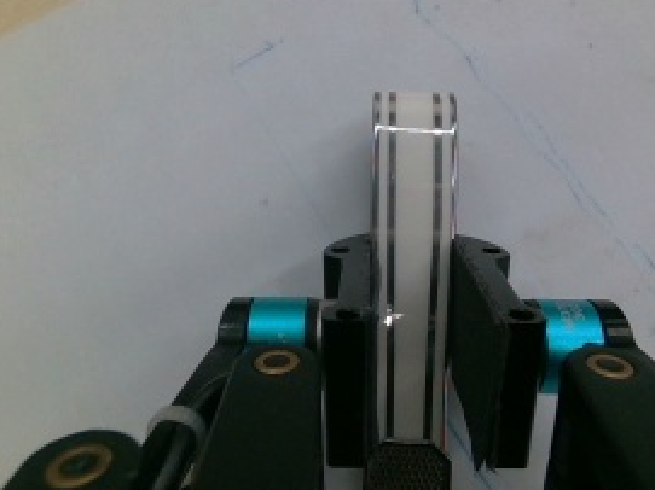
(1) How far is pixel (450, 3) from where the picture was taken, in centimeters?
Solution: Its depth is about 13.6 cm.
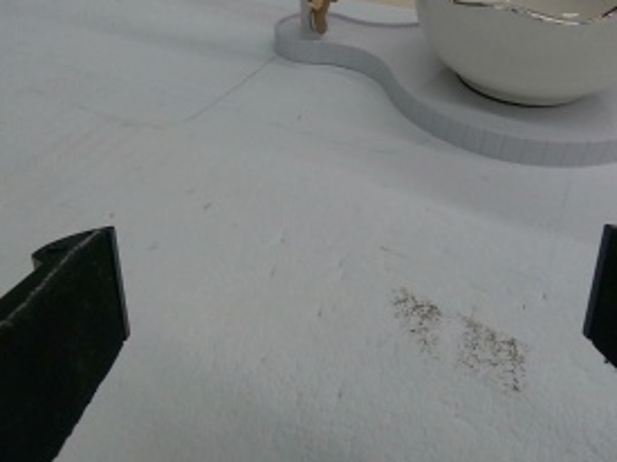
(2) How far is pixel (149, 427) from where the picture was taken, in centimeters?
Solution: Its depth is about 15.4 cm.
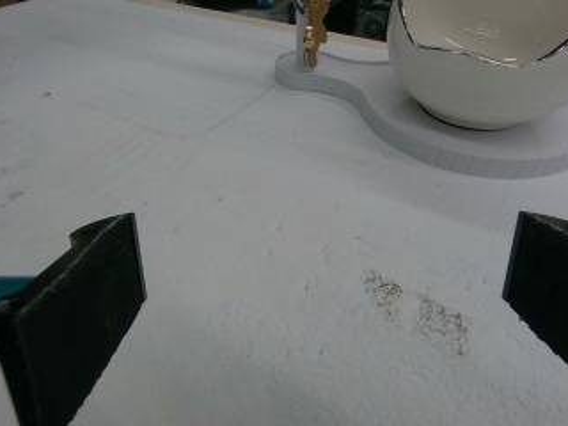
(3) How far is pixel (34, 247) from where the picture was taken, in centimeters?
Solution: Its depth is about 20.4 cm.
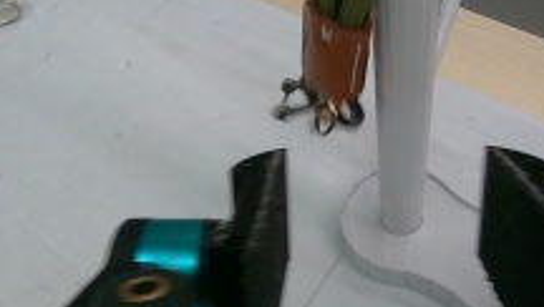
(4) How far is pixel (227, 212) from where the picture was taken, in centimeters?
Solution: Its depth is about 28.5 cm.
